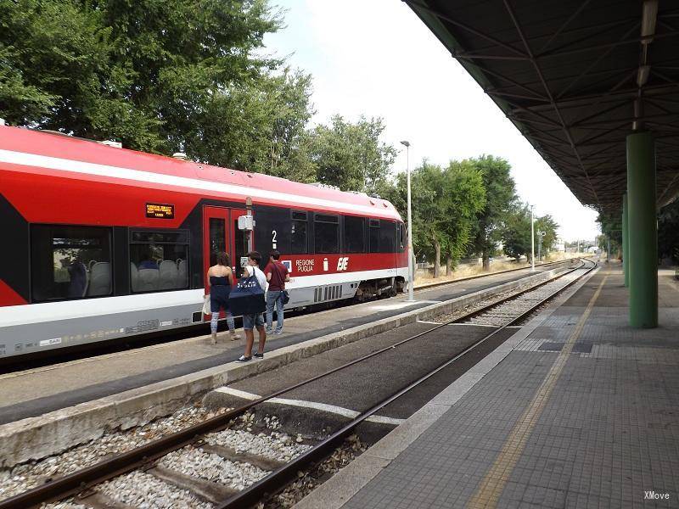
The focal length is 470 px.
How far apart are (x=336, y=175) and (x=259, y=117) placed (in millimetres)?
17397

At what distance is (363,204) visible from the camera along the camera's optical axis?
1602cm

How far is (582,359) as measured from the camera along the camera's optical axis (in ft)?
24.3

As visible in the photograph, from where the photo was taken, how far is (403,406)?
571 centimetres

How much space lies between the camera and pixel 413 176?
39.5 m

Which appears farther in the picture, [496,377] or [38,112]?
[38,112]

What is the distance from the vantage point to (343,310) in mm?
13875

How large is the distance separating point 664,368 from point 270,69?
1842 cm

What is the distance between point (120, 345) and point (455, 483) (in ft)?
25.7

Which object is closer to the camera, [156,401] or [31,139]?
[156,401]

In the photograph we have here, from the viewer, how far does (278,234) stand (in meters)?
11.8

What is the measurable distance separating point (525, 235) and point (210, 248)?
72710mm

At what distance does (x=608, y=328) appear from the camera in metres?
10.4

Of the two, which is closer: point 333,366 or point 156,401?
point 156,401

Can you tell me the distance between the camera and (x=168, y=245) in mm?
8859

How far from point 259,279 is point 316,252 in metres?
5.44

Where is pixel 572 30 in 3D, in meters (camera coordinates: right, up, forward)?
(3.66, 3.51, 7.35)

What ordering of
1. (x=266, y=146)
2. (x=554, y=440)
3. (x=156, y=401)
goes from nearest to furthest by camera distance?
(x=554, y=440) → (x=156, y=401) → (x=266, y=146)

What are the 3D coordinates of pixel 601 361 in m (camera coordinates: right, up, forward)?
(4.03, -1.65, 7.20)

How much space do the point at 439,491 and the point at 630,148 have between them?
10279 mm

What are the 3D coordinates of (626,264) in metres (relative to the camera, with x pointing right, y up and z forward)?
(15.28, -0.52, 24.88)

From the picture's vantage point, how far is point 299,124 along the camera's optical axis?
111 ft

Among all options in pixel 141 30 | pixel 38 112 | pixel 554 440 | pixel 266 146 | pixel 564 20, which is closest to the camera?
pixel 554 440
